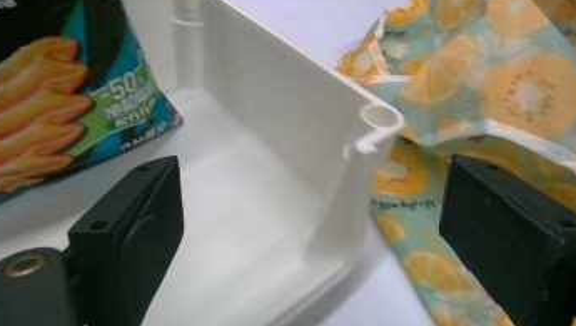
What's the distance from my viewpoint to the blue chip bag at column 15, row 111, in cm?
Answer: I'd say 15.4 cm.
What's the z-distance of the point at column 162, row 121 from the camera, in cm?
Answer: Estimated at 23.0 cm.
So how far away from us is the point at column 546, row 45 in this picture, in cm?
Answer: Around 19.6 cm.
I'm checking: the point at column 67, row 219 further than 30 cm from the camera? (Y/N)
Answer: N
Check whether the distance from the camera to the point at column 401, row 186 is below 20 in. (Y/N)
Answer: Y
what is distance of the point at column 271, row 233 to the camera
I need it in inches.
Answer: About 8.1 in.
